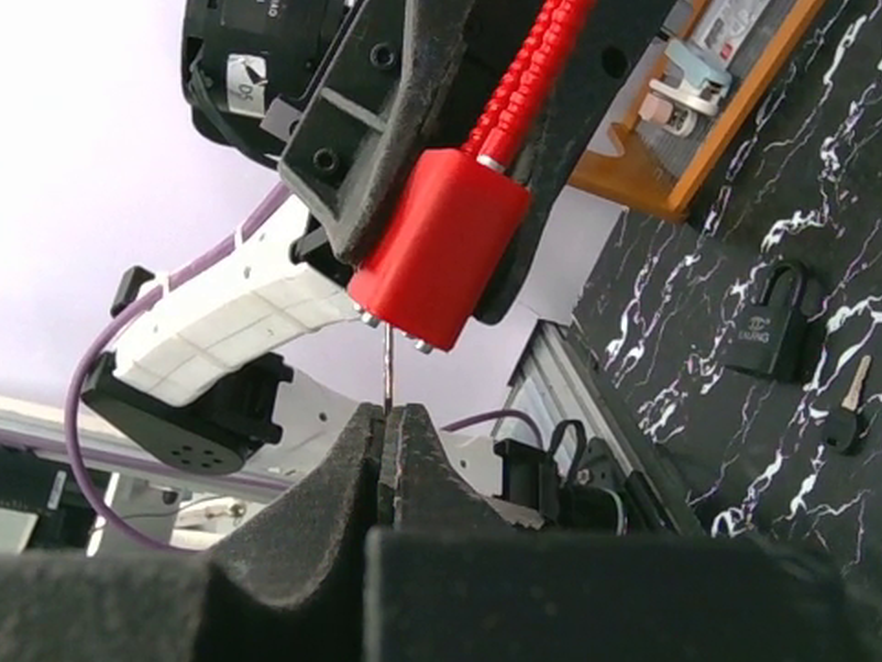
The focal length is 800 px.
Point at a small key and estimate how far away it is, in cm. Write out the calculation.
Location: (842, 426)
Edges: (835, 449), (870, 357)
Span in pixels = √((870 − 835)² + (449 − 357)²) = 98 px
Real span ≈ 6.2 cm
Distance from the camera = focal length × real span / span in pixels = 800 × 6.2 / 98 = 50.6 cm
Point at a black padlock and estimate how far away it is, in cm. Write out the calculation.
Location: (771, 323)
Edges: (743, 311), (807, 325)
Span in pixels = √((807 − 743)² + (325 − 311)²) = 66 px
Real span ≈ 4.4 cm
Distance from the camera = focal length × real span / span in pixels = 800 × 4.4 / 66 = 53.3 cm
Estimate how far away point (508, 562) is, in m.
0.033
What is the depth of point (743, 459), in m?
0.576
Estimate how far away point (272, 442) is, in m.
0.522
